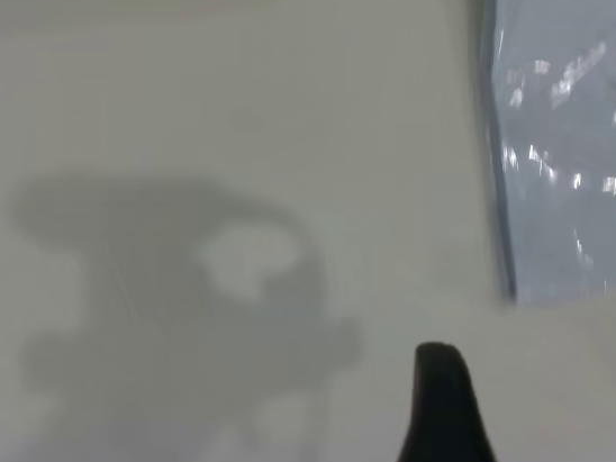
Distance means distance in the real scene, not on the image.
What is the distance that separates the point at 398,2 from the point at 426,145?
7.6 centimetres

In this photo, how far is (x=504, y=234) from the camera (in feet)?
1.22

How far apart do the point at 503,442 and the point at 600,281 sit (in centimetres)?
10.4

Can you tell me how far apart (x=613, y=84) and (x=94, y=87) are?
274 millimetres

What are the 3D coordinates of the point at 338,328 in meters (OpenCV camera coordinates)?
(0.016, 0.050, 0.352)

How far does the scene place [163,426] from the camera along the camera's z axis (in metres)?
0.33

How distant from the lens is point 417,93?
0.36 m

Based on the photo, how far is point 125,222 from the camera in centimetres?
33.4

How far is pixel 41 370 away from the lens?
1.064 ft

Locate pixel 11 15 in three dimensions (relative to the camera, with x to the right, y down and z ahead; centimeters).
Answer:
(-13.7, -10.0, 32.7)

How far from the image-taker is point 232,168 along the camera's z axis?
344 millimetres

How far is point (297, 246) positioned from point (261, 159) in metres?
0.05

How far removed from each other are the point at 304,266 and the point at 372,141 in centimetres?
7.5

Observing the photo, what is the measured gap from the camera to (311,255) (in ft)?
1.15

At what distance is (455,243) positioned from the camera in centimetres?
36.6

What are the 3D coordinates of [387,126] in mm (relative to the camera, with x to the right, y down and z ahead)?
(42, -55, 361)

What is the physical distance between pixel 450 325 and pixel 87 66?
22.3 cm

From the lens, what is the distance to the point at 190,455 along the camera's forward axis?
1.102 ft
